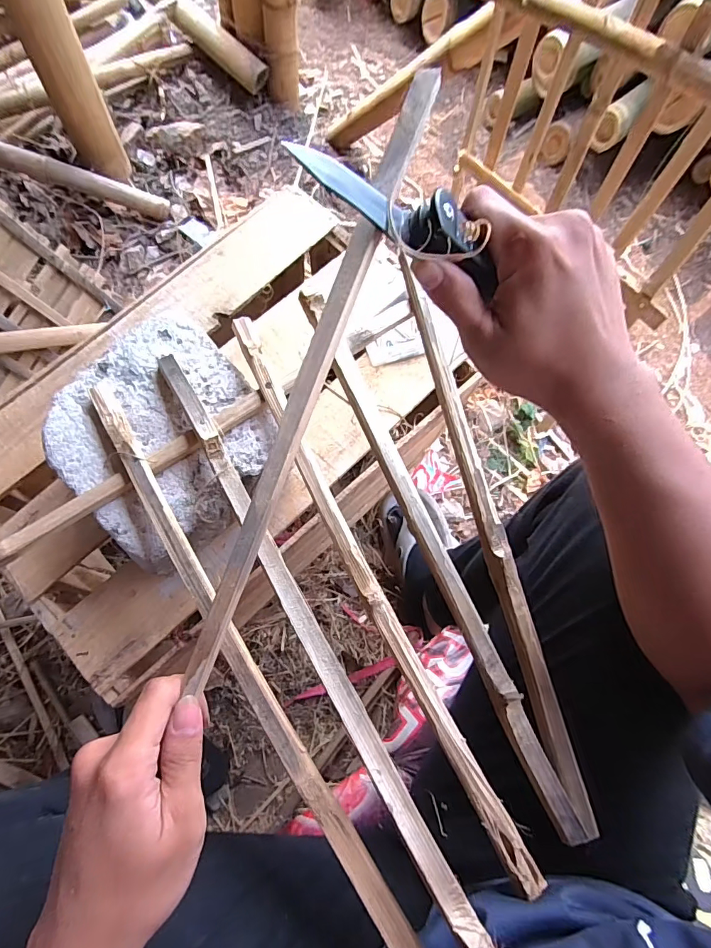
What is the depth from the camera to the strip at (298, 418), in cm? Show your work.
Edges: (432, 68), (188, 694)
Real size across the line of sight ≈ 35.2 cm
Apparent size = √((432 − 188)² + (694 − 68)²) = 672 px
Focal length ≈ 440 px
Distance from the camera = focal length × real size ÷ apparent size = 440 × 35.2 ÷ 672 = 23.0 cm
